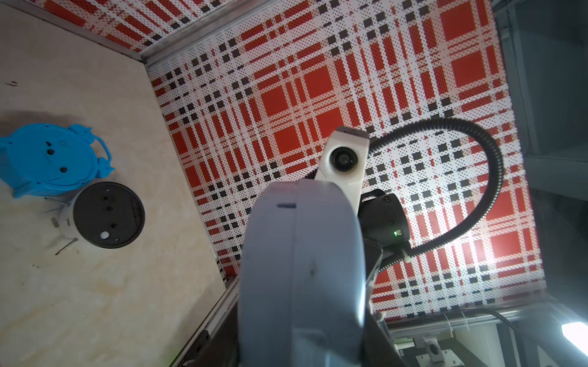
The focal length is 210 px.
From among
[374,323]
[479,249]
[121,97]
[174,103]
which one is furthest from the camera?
[174,103]

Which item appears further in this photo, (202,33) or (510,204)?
(202,33)

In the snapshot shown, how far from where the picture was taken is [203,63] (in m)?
0.657

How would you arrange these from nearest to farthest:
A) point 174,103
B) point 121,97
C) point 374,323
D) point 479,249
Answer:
1. point 374,323
2. point 121,97
3. point 479,249
4. point 174,103

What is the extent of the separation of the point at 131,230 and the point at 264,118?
434 mm

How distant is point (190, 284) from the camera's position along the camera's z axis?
0.555 m

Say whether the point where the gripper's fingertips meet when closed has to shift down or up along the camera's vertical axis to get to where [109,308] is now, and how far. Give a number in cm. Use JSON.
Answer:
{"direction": "down", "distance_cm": 16.7}

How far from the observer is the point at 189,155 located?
2.341ft

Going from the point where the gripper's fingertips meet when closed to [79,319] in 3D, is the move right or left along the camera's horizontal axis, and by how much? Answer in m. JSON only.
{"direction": "left", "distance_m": 0.351}

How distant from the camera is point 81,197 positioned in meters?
0.342

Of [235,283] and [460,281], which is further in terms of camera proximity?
[235,283]

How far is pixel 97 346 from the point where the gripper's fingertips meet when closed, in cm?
46.4

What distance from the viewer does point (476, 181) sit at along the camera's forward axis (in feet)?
1.860

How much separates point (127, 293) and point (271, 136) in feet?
1.621

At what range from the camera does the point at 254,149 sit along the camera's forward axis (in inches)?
26.46

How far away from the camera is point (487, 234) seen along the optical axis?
571mm

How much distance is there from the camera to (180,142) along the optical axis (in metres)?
0.712

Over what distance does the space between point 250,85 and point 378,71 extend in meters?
0.380

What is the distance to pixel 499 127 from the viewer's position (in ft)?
1.760

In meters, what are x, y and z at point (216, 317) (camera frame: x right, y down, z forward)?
(-0.028, 0.046, 0.074)

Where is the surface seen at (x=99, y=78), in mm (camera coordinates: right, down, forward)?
(-460, -224, 478)

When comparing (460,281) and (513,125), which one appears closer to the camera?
(513,125)

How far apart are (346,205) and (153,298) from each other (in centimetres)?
55.4

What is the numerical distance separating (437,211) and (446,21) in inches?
18.52

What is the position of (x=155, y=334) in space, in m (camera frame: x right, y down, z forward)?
(-0.299, 0.305, 0.436)

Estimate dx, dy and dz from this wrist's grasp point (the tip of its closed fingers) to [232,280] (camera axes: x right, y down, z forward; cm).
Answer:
(-23.3, 28.6, 65.2)

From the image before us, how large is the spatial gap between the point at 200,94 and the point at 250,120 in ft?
0.611
